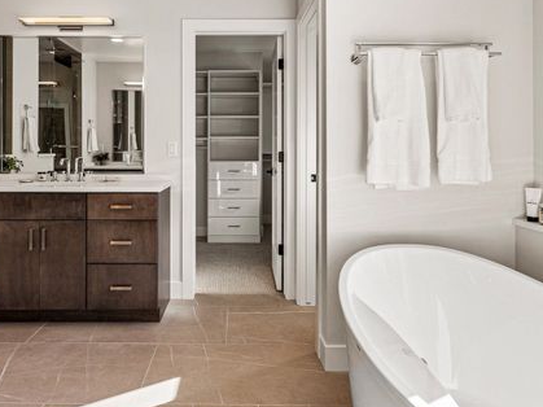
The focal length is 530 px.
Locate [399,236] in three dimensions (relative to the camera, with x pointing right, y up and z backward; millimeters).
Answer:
(625, -151, -2708)

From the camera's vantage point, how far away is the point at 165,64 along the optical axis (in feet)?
12.3

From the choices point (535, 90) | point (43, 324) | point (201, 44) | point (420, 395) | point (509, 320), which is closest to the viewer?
point (420, 395)

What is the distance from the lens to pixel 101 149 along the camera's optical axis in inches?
154

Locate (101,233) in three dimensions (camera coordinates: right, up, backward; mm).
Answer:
(-1056, -181, -3255)

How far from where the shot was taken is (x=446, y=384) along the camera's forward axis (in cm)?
224

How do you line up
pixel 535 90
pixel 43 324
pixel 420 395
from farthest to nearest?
pixel 43 324 → pixel 535 90 → pixel 420 395

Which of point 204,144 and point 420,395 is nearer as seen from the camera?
point 420,395

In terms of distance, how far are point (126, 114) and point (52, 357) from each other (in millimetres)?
1794

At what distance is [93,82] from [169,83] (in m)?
0.60

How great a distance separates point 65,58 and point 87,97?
1.09 ft

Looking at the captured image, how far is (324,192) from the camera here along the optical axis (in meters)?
2.71

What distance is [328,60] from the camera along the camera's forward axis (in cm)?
259

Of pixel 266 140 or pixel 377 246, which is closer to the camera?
pixel 377 246

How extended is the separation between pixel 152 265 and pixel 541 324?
2.12 metres

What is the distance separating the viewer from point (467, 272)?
2.37 metres

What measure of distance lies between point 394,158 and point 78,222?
193 centimetres

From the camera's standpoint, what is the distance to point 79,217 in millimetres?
3234

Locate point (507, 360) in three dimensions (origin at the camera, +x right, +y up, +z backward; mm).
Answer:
(857, -564, -2098)

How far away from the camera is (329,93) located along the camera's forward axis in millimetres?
2603

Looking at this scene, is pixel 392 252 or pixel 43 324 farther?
pixel 43 324

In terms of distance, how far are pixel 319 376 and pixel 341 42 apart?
64.1 inches

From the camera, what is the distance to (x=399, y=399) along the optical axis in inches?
49.6
